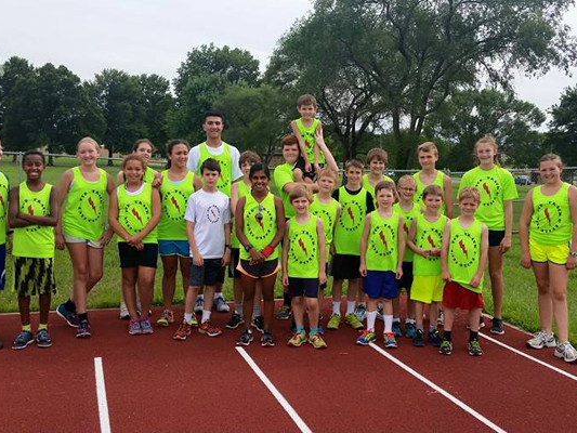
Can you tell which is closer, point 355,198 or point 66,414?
point 66,414

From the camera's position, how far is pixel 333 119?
115 ft

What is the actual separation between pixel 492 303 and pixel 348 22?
77.8 ft

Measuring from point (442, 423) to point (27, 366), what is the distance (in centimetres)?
345

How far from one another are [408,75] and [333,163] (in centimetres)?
2434

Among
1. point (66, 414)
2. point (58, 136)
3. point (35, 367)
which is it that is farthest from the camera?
point (58, 136)

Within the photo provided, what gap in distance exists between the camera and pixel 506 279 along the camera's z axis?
31.5 ft

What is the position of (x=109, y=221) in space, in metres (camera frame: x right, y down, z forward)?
(-1.79, 0.05, 5.47)

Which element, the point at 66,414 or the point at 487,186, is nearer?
the point at 66,414

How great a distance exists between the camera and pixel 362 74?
31250 mm

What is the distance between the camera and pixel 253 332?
5.88m

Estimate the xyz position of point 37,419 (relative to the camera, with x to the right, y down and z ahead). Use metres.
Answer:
(-1.73, 1.40, 3.74)

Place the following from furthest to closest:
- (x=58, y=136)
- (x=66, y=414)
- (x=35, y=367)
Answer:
1. (x=58, y=136)
2. (x=35, y=367)
3. (x=66, y=414)

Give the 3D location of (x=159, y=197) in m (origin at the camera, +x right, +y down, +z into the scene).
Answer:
(-1.33, -0.20, 5.62)

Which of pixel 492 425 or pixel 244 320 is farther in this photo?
pixel 244 320

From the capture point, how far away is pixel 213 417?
3.85m

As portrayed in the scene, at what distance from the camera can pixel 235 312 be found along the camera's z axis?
6.23 metres

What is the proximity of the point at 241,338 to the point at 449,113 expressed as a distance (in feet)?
90.5

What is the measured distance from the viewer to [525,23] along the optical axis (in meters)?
25.7

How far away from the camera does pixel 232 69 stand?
73732 millimetres

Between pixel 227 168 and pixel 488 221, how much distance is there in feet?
9.49

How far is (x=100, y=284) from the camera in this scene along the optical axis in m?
8.15

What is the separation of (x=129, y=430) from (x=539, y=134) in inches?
2666
